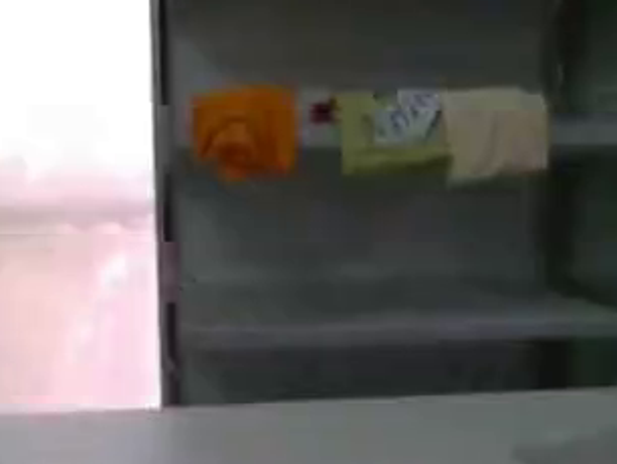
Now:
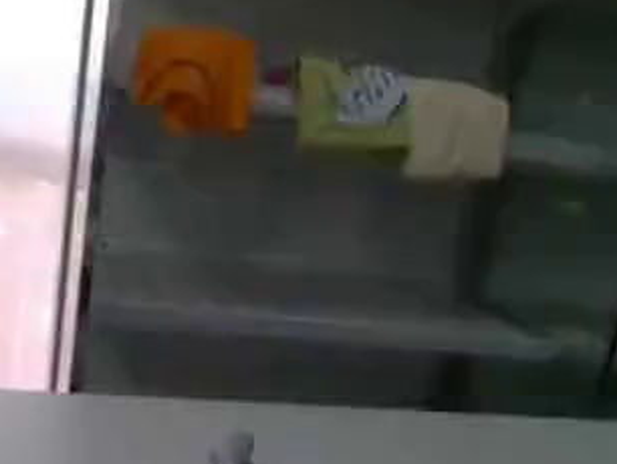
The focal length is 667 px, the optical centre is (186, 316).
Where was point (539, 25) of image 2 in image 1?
[586, 8]
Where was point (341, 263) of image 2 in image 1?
[420, 265]
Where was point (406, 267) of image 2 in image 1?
[487, 260]
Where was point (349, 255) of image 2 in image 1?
[427, 256]
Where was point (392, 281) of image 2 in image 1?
[473, 276]
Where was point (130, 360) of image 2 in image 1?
[231, 379]
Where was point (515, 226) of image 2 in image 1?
[589, 207]
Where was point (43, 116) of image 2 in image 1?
[131, 174]
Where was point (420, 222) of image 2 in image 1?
[494, 216]
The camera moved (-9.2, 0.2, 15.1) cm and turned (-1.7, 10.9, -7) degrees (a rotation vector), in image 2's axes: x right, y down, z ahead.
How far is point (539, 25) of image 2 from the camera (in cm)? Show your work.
Same point in image 1: (586, 8)
Lens distortion: small
With the camera's turn undone = (586, 8) rotated by (1.7, -10.9, 7) degrees = (465, 53)
Shift in x = 465 − 539 = -74 px
Pixels from centre = 465 − 186 = 279 px
Depth = (focal length × move right − pixels from centre × move ahead) ÷ shift = (667 × (-9.2) − 279 × 15.1) ÷ (-74) = (-6136.4 − 4212.9) ÷ (-74) = -10349.3 ÷ (-74) = 139.9 cm
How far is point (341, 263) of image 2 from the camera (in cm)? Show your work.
Same point in image 1: (420, 265)
Lens distortion: small
With the camera's turn undone = (420, 265) rotated by (1.7, -10.9, 7) degrees = (291, 268)
Shift in x = 291 − 341 = -50 px
Pixels from centre = 291 − 186 = 105 px
Depth = (focal length × move right − pixels from centre × move ahead) ÷ shift = (667 × (-9.2) − 105 × 15.1) ÷ (-50) = (-6136.4 − 1585.5) ÷ (-50) = -7721.9 ÷ (-50) = 154.4 cm
